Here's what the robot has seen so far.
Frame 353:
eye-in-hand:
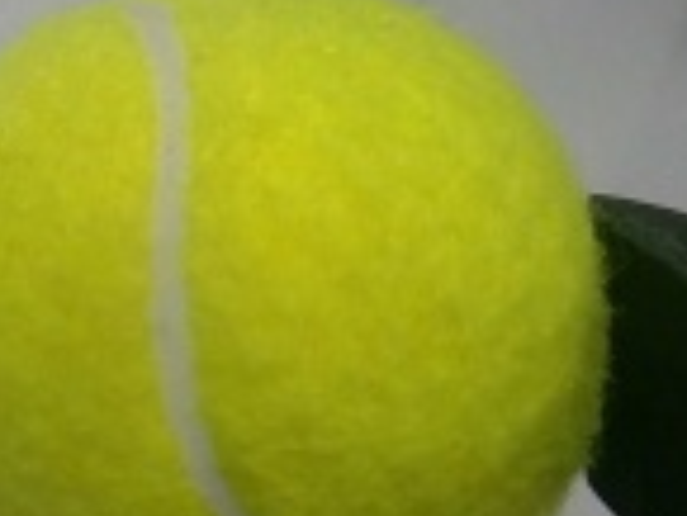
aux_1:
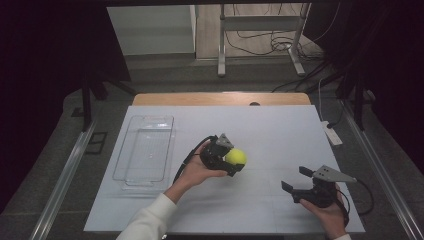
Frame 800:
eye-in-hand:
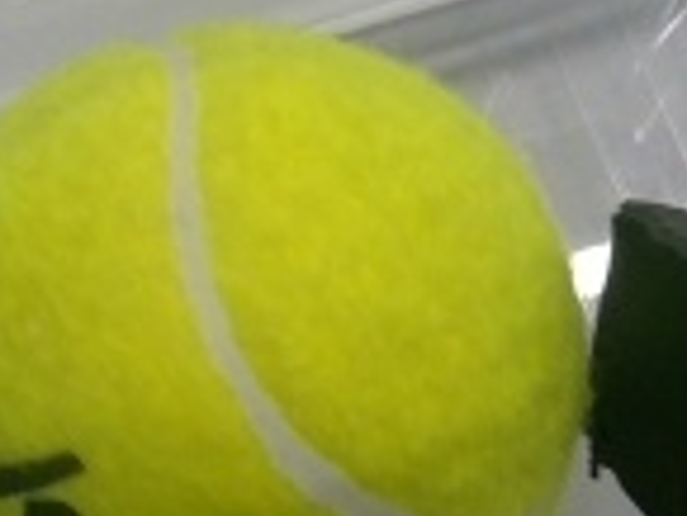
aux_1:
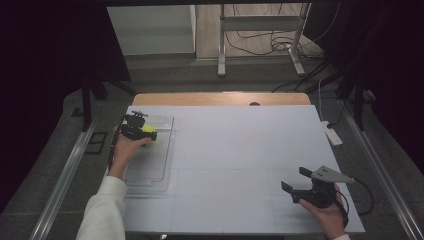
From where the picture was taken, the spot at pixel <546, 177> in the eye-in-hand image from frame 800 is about 14.5 cm away.
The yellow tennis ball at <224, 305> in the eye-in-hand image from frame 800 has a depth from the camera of 7.8 cm.
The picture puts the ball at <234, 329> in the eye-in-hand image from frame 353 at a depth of 8.0 cm.
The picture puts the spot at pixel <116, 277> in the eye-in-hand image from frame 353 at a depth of 8.0 cm.
